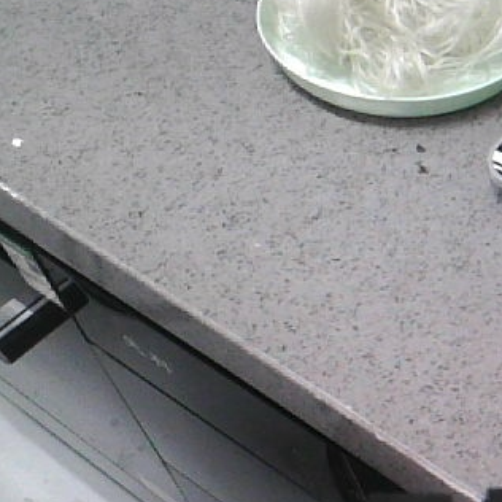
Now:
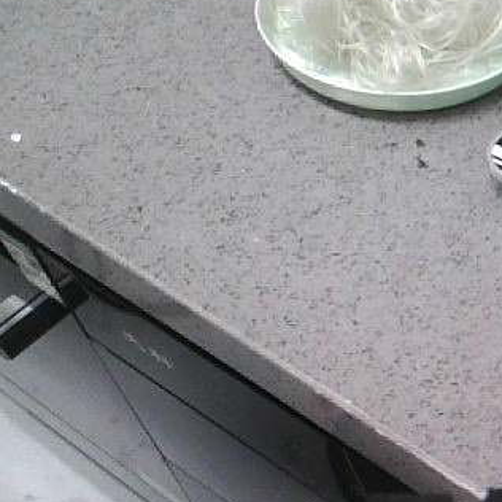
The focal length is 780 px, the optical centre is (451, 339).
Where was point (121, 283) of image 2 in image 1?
[121, 288]
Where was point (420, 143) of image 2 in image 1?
[420, 149]
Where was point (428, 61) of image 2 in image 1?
[428, 67]
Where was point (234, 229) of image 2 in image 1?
[234, 234]
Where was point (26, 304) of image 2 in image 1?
[26, 308]
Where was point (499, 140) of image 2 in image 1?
[500, 146]
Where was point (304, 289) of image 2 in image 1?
[304, 295]
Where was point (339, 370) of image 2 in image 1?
[339, 376]
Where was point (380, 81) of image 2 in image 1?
[381, 87]
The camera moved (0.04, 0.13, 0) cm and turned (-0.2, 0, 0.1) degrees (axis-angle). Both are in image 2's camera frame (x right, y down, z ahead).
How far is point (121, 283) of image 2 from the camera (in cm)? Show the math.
In image 1: (121, 288)
Lens distortion: small
With the camera's turn undone = (121, 288) rotated by (0.2, 0, -0.1) degrees = (121, 286)
Parallax in y = 286 - 283 = 3 px, too small to triangulate
Depth ≈ 41.8 cm
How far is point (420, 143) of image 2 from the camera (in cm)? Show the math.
In image 1: (420, 149)
Lens distortion: small
With the camera's turn undone = (420, 149) rotated by (0.2, 0, -0.1) degrees = (420, 146)
Parallax in y = 146 - 143 = 3 px, too small to triangulate
Depth ≈ 45.2 cm
